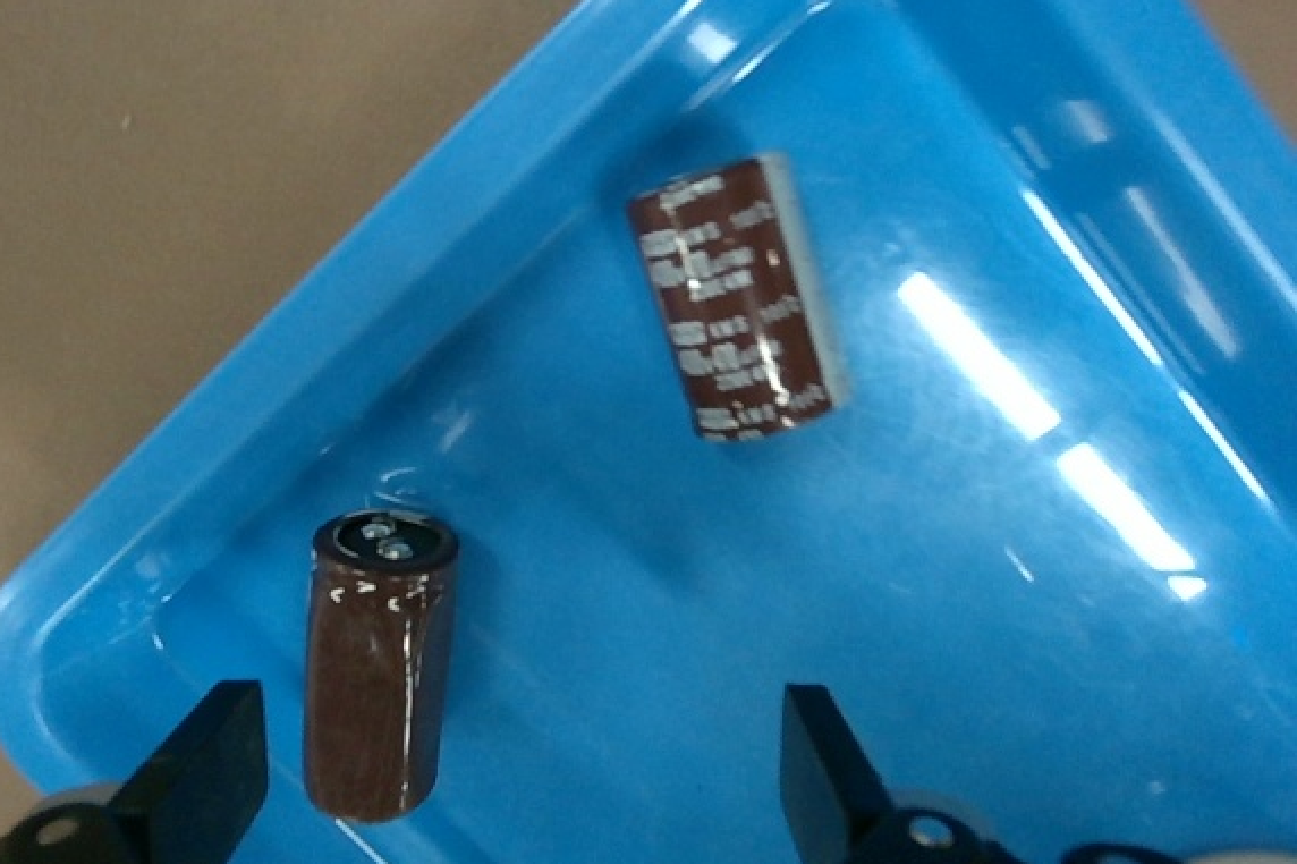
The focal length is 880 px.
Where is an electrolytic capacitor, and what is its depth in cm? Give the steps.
Position in the image: (382, 595)
Edges: (369, 820), (387, 510)
Size in pixels = √((387 − 369)² + (820 − 510)²) = 311 px
Actual size ≈ 6.5 cm
Depth = focal length × actual size / size in pixels = 880 × 6.5 / 311 = 18.4 cm
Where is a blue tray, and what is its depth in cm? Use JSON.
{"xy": [1028, 554], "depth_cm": 18.2}
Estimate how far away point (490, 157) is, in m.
0.143
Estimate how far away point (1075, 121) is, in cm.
14.5
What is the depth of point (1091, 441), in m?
0.174
